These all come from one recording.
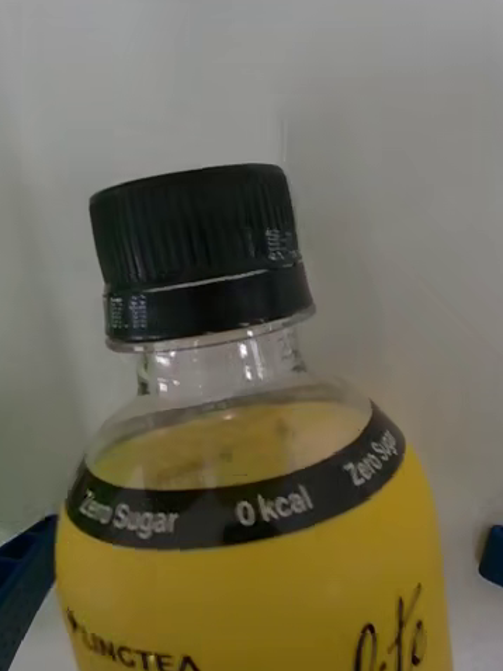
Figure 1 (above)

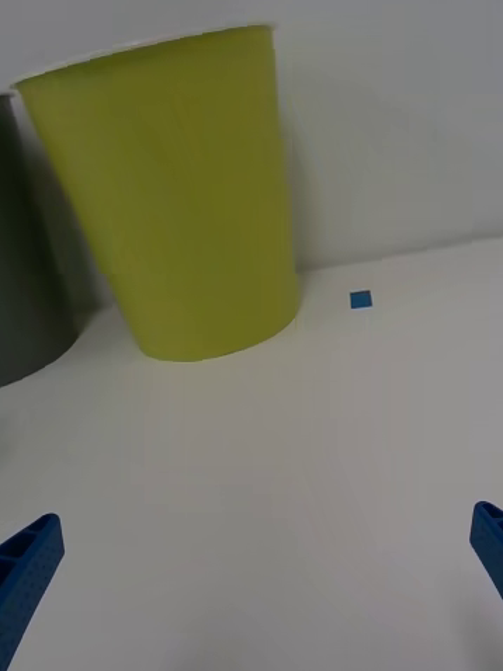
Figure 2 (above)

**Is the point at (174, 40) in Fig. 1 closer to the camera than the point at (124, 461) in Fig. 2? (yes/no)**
yes

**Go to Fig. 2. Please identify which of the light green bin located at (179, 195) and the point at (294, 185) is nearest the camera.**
light green bin located at (179, 195)

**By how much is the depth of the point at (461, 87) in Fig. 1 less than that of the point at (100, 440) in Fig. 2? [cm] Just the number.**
28.1

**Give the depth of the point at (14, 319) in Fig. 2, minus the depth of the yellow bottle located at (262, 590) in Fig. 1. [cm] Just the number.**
43.7

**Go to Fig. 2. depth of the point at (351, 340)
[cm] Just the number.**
43.7

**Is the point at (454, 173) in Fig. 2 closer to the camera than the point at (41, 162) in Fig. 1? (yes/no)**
no

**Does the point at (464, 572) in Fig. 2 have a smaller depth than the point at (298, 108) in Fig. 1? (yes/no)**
no

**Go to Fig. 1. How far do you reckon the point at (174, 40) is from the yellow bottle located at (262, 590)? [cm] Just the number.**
10.2

